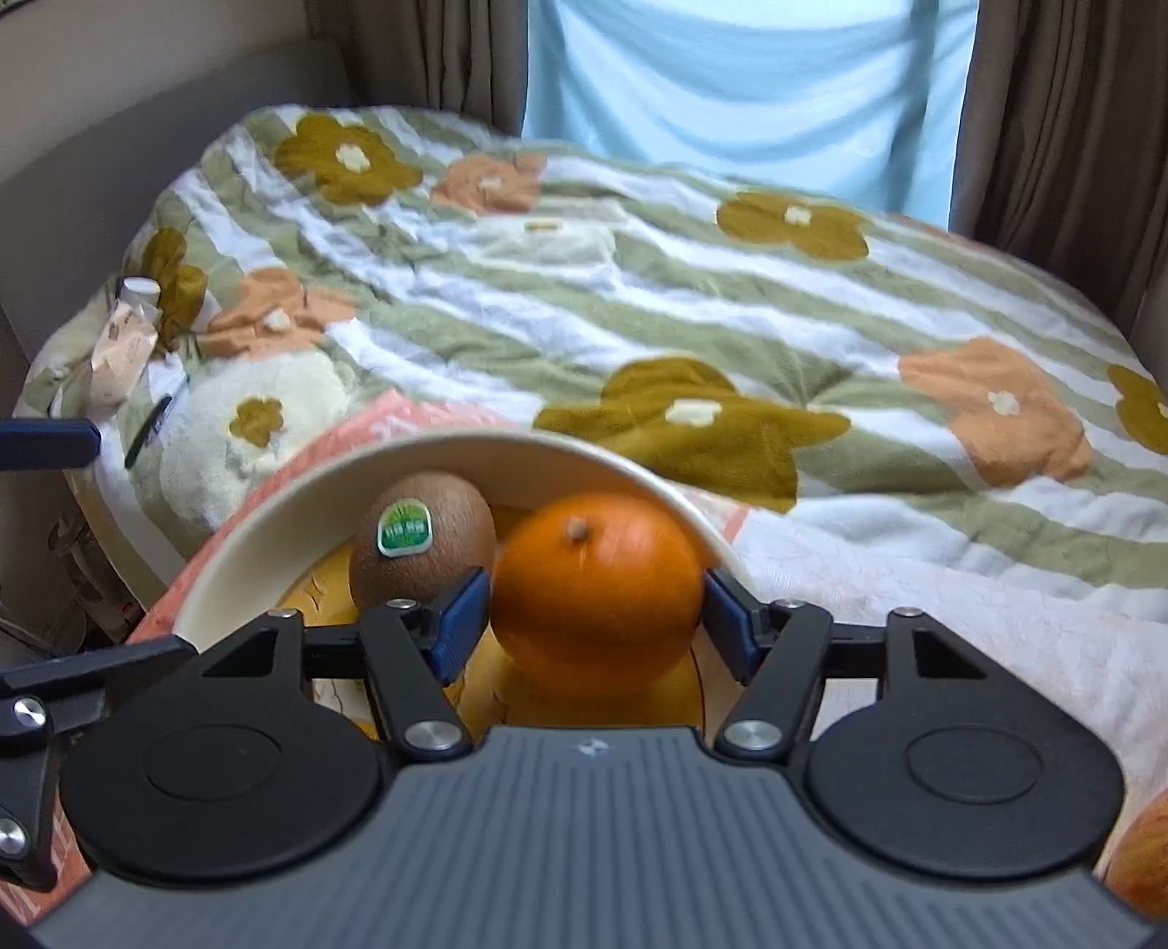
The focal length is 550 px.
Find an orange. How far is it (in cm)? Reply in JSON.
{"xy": [598, 581], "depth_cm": 11.8}
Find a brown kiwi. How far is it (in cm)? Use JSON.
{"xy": [460, 522], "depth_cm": 17.3}
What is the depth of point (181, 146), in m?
0.786
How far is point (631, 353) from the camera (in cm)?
61.6
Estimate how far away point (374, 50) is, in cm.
109.4
